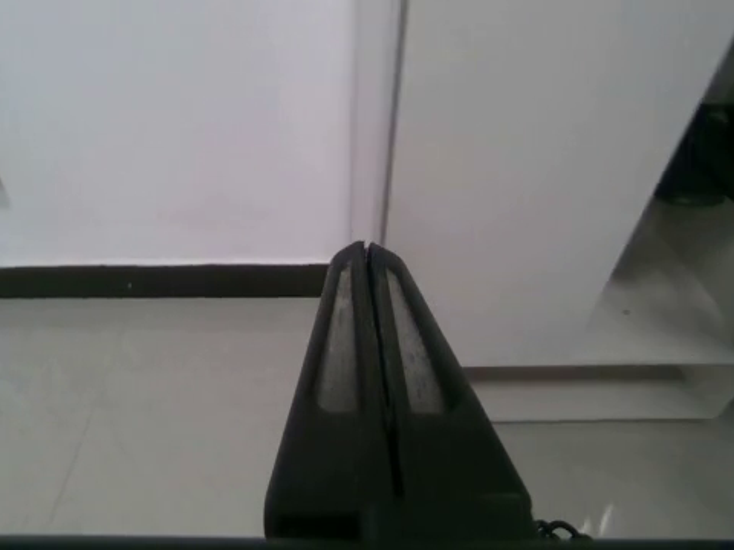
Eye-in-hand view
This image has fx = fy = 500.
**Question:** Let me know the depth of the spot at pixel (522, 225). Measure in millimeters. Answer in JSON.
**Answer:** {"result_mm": 509}

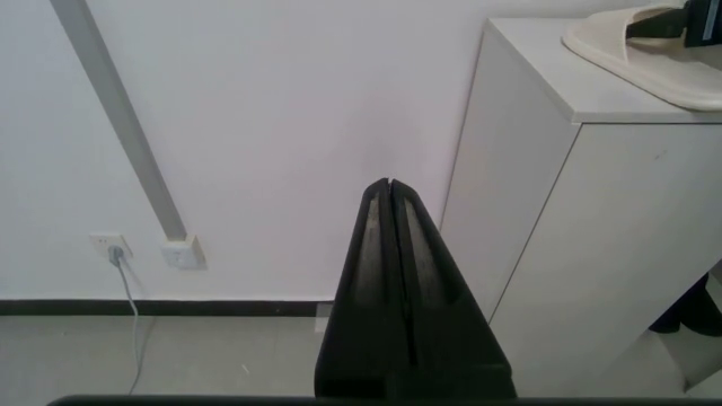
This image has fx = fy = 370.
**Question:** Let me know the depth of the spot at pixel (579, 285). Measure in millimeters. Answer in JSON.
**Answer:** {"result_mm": 483}

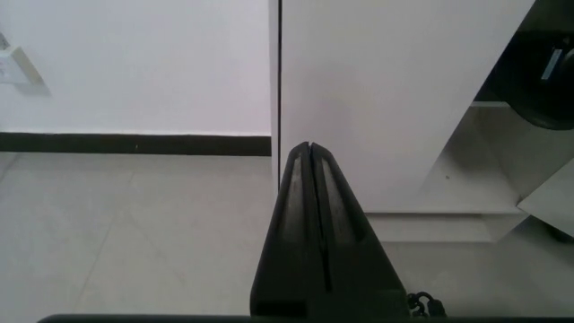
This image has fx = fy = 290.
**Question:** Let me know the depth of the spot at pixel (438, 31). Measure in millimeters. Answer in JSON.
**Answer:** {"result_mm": 307}

